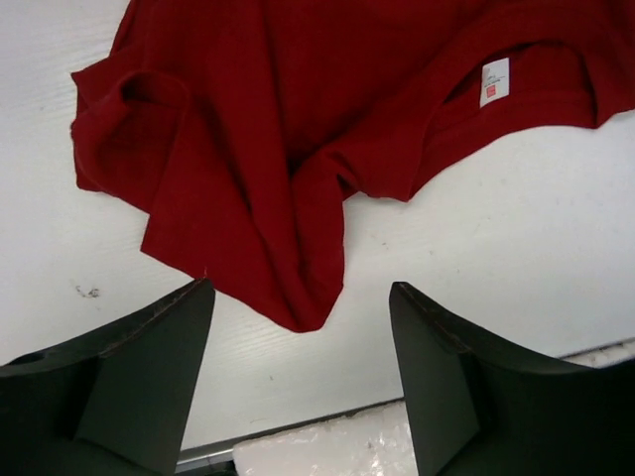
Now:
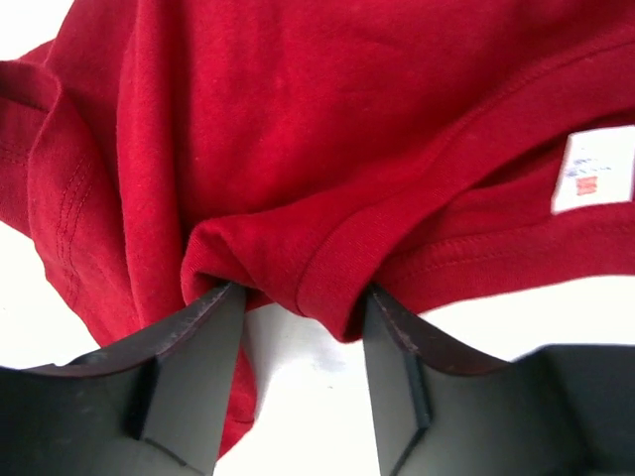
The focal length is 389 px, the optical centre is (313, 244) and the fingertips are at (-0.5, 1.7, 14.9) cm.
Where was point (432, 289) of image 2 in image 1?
[435, 163]
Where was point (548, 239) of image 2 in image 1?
[479, 123]
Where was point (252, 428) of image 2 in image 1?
[344, 289]
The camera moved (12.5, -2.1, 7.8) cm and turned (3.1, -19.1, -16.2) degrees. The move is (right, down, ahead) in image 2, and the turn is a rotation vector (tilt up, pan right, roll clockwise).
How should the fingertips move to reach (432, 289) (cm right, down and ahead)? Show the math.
In image 1: (435, 163)
Lens distortion: small
Without the rotation = (435, 163) rotated by (-3.1, 19.1, 16.2) degrees = (617, 236)
Disparity in x = 617 - 432 = 185 px
Pixels from centre = 617 - 313 = 304 px
Depth = (focal length * move right - pixels from centre * move ahead) / disparity = (389 * 12.5 - 304 * 7.8) / 185 = (4862.5 - 2371.2) / 185 = 2491.3 / 185 = 13.5 cm
Right of the camera = (x - centre x) * depth / focal length = (432 - 313) * 13.5 / 389 = 4.1 cm
Down from the camera = (y - centre y) * depth / focal length = (289 - 244) * 13.5 / 389 = 1.6 cm
From the fingertips = (right, down, depth) - fingertips = (4.1, 1.6, 13.5) - (-0.5, 1.7, 14.9) = (4.6, -0.1, -1.4) cm
Is that point where the fingertips would close? maybe
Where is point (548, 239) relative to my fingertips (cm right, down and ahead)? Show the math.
In image 1: (479, 123)
Lens distortion: small
Without the rotation = (479, 123) rotated by (-3.1, 19.1, 16.2) degrees = (695, 202)
Disparity in x = 695 - 548 = 147 px
Pixels from centre = 695 - 313 = 382 px
Depth = (focal length * move right - pixels from centre * move ahead) / disparity = (389 * 12.5 - 382 * 7.8) / 147 = (4862.5 - 2979.6) / 147 = 1882.9 / 147 = 12.8 cm
Right of the camera = (x - centre x) * depth / focal length = (548 - 313) * 12.8 / 389 = 7.7 cm
Down from the camera = (y - centre y) * depth / focal length = (239 - 244) * 12.8 / 389 = -0.2 cm
From the fingertips = (right, down, depth) - fingertips = (7.7, -0.2, 12.8) - (-0.5, 1.7, 14.9) = (8.2, -1.9, -2.1) cm
Is that point where the fingertips would close? no
